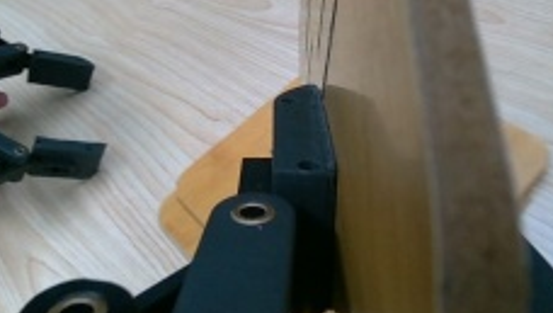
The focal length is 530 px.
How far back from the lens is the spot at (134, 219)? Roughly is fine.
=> Roughly 0.29 metres.
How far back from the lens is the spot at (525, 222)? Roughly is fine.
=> Roughly 0.23 metres.
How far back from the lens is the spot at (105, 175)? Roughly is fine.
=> Roughly 0.32 metres.
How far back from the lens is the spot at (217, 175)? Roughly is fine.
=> Roughly 0.29 metres.
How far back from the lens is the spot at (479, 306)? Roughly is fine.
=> Roughly 0.04 metres.
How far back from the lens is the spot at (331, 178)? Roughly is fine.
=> Roughly 0.09 metres.
